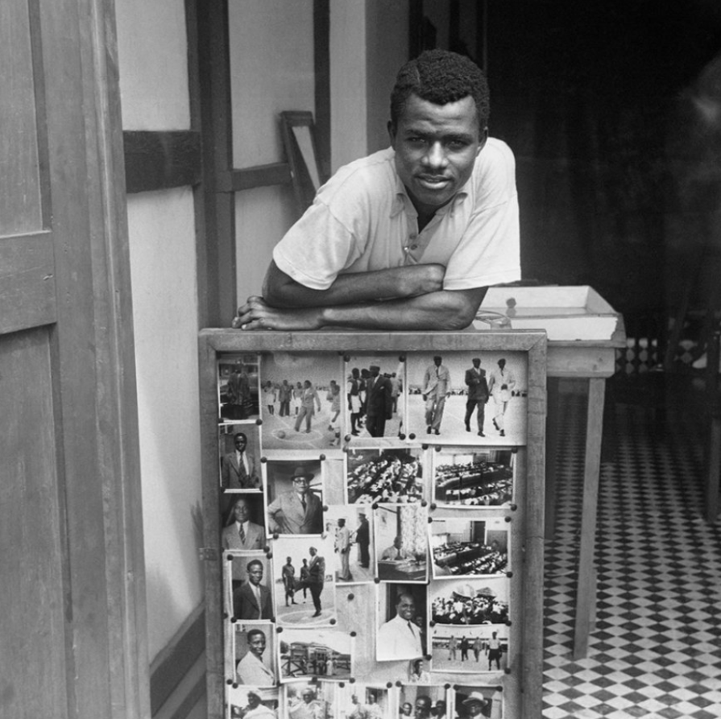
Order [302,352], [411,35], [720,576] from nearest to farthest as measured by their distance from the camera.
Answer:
[302,352], [720,576], [411,35]

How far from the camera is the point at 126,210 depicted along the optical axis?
2.45 metres

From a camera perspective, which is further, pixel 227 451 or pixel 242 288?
pixel 242 288

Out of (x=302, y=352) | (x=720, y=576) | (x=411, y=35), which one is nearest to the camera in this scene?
(x=302, y=352)

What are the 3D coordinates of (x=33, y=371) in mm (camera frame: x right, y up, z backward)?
(-573, -21, -2164)

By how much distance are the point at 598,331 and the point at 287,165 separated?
5.36 ft

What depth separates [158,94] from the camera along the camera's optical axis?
3.20 metres

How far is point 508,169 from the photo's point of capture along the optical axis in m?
2.55

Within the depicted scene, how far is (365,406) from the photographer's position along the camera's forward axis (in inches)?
96.0

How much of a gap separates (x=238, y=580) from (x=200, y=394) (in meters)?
0.39

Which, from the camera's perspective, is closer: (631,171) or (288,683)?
(288,683)

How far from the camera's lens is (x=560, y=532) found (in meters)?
5.44

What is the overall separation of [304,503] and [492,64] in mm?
6075

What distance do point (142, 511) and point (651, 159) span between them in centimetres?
565

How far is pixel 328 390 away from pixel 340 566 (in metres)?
0.36

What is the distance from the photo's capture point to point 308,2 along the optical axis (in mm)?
5321

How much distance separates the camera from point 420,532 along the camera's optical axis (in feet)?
8.07

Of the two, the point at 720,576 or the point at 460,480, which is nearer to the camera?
the point at 460,480

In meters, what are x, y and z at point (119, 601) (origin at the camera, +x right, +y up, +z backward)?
(-0.48, -0.48, -2.46)

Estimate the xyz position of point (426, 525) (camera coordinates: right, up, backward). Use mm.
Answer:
(132, -333, -2456)

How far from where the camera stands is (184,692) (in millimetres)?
3167

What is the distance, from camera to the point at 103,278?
2.35m

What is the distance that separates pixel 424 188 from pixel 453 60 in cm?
25
